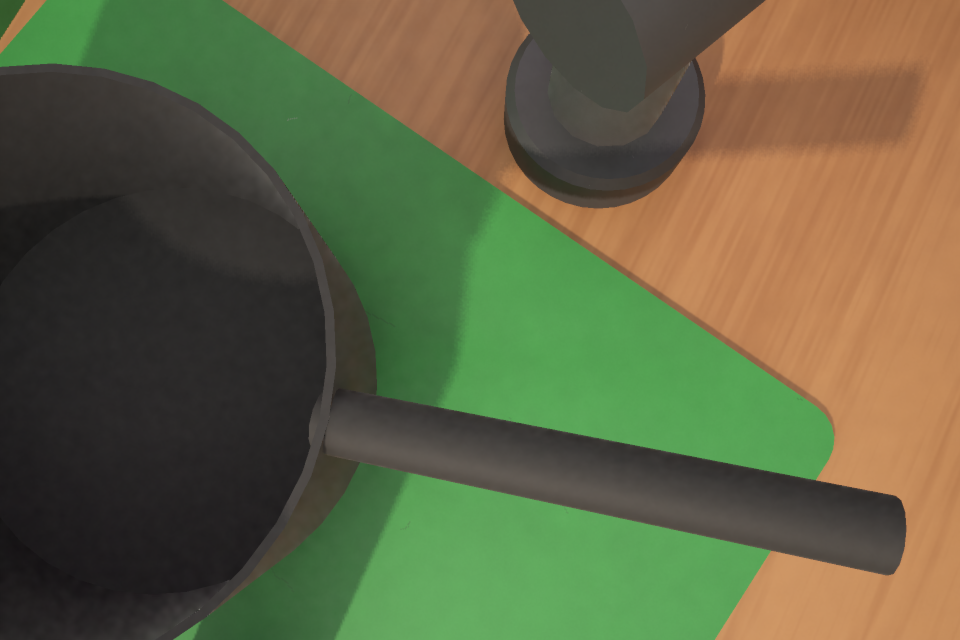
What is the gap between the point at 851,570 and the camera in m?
0.338

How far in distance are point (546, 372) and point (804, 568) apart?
14.7 cm

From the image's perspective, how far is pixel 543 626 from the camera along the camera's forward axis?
0.332 metres

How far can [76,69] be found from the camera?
25.0 centimetres

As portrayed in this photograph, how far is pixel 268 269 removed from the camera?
13.89 inches

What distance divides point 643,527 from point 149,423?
0.231m

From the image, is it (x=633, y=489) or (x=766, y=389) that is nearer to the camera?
(x=633, y=489)

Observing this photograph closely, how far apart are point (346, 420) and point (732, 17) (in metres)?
0.172

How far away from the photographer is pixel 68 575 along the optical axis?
33.1 cm

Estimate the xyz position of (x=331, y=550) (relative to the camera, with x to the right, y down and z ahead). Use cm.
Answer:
(-6.7, 10.5, 33.7)

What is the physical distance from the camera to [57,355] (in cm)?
34.7

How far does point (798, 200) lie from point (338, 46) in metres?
0.242

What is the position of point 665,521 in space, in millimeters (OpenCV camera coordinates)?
(53, 58, 213)

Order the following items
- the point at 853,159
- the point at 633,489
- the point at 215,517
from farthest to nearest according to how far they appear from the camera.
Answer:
the point at 853,159 → the point at 215,517 → the point at 633,489

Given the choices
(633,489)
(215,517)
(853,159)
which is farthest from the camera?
(853,159)

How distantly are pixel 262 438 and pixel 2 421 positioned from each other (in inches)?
4.74

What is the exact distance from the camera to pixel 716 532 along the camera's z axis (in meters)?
0.210

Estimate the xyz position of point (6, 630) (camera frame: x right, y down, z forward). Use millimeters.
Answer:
(-169, 111, 265)

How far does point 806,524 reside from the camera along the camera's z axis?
0.202 meters

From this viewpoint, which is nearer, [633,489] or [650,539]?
[633,489]

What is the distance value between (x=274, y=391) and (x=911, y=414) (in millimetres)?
298

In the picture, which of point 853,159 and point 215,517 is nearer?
point 215,517

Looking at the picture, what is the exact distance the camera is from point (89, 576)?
1.089ft
